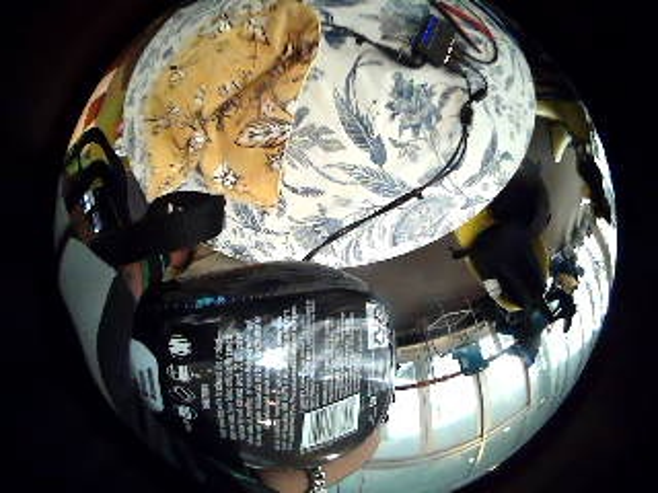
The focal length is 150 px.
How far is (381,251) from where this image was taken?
0.270 metres

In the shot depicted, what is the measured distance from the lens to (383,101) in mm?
133

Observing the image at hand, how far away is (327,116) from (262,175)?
0.108m

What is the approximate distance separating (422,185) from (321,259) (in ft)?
0.686

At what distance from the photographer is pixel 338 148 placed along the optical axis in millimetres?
171

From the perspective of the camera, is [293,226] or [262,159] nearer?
[262,159]

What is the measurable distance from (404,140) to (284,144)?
13.9cm

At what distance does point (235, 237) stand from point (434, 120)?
35.8cm

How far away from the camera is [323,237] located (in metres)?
0.253

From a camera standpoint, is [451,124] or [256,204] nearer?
[451,124]

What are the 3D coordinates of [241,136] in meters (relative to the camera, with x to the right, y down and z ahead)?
(-0.106, -0.116, 0.140)

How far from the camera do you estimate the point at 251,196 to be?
0.199 metres

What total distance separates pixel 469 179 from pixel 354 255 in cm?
23.0

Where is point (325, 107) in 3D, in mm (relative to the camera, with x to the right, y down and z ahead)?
(-9, -146, 142)

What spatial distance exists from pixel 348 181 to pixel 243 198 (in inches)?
5.93

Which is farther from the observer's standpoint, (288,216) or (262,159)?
(288,216)

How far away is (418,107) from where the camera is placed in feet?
0.430

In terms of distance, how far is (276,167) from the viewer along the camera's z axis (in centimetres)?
17.0

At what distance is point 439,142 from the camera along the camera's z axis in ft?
0.502

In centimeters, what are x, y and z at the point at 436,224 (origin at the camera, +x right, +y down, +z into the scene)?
(17.1, -2.1, 22.9)

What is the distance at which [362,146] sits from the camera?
167 mm
